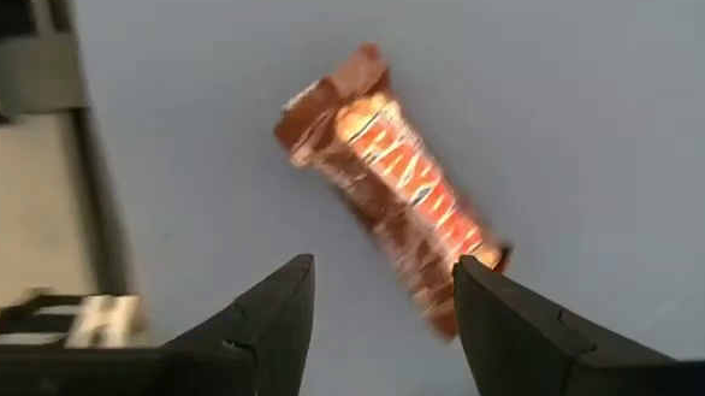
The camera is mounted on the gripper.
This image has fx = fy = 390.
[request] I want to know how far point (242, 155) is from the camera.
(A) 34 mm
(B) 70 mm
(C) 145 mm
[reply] (C)
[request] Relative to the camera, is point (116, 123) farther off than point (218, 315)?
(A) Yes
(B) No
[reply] (A)
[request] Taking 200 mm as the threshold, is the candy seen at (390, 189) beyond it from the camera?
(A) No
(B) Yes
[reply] (A)
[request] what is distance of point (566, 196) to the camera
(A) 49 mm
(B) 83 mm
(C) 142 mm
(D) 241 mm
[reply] (C)
